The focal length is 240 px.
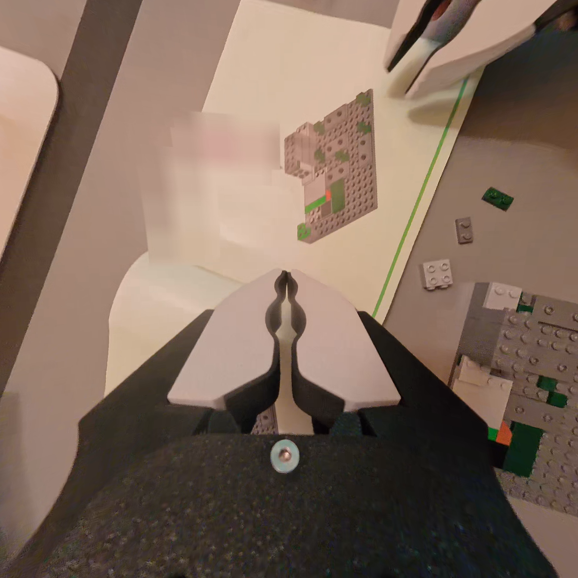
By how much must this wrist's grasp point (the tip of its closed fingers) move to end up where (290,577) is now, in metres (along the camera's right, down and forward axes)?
(0.002, 0.052, -0.108)

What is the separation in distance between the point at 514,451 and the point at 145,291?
273mm

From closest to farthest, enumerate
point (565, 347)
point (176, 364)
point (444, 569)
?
point (444, 569) → point (176, 364) → point (565, 347)

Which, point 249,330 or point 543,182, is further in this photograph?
point 543,182

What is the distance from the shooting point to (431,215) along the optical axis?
0.166m

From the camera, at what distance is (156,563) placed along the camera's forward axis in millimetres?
37

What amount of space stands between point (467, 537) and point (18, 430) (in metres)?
0.314

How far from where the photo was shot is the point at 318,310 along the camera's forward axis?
0.315ft

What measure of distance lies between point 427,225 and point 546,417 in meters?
0.140

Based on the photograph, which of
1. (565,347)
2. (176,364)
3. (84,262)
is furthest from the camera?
(84,262)

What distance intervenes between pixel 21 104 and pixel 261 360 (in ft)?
0.984

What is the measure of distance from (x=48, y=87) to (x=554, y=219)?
386 millimetres

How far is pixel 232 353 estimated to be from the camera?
0.076 m

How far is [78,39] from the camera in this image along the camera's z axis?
0.197 m

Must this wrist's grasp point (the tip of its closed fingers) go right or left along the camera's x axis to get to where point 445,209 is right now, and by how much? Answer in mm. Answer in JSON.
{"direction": "right", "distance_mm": 108}

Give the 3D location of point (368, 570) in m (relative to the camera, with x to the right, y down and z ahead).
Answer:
(0.012, 0.042, 0.037)

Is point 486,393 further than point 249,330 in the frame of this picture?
Yes

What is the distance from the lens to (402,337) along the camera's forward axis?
0.168 metres

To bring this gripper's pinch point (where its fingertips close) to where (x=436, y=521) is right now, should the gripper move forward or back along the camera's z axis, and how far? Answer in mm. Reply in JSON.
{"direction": "back", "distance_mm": 102}

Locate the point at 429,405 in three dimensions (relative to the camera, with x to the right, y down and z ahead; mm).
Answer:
(37, 30, 63)

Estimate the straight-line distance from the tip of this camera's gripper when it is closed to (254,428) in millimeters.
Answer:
118

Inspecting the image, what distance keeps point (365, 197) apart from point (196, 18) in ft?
0.619

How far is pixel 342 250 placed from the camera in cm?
17.2

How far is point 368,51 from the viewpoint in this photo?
169mm

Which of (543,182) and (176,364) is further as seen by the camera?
(543,182)

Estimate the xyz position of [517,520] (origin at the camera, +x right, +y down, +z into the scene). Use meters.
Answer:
(0.042, 0.043, 0.045)

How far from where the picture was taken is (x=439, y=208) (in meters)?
0.165
